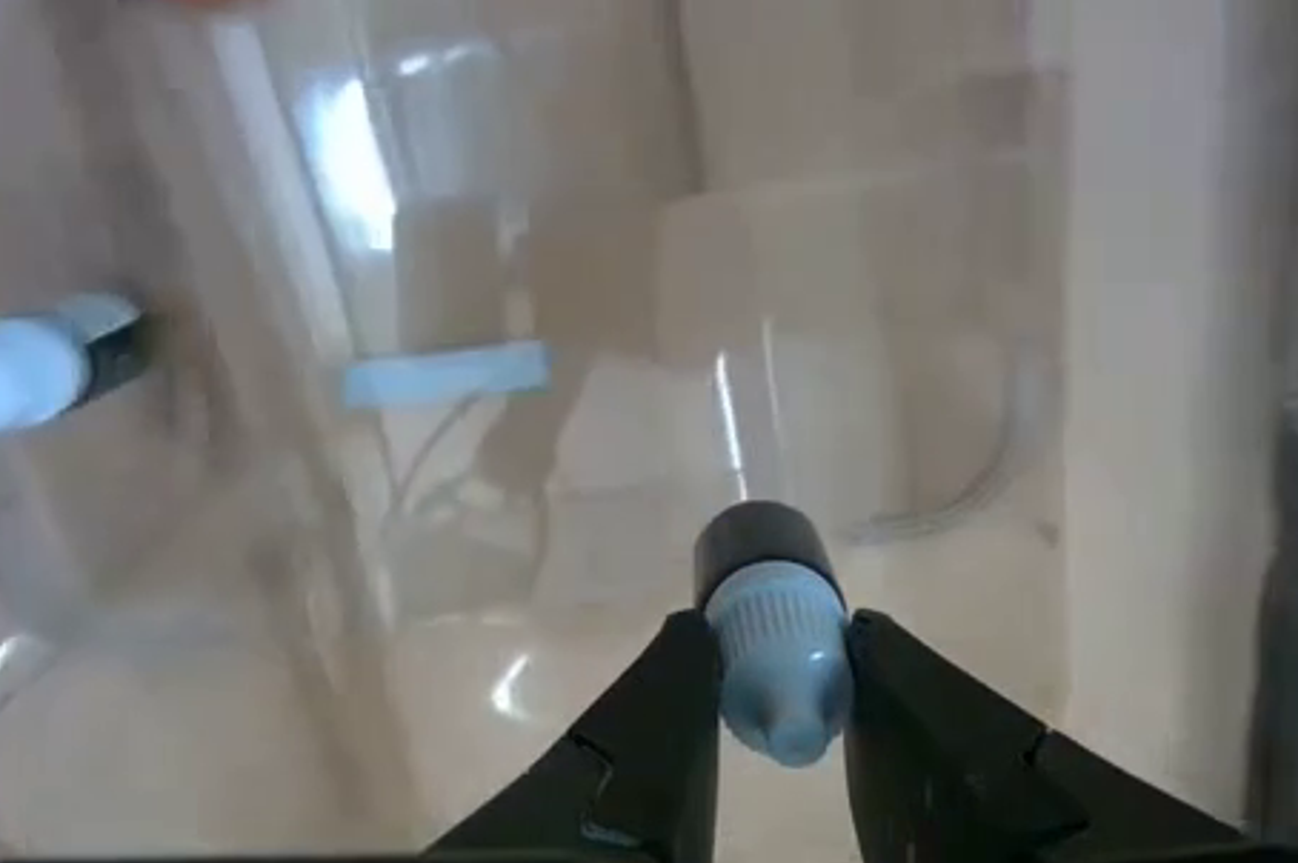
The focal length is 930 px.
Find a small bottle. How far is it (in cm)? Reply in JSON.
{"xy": [21, 367], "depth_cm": 14.5}
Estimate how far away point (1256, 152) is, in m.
0.187
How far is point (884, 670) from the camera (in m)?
0.088
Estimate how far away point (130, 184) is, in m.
0.172
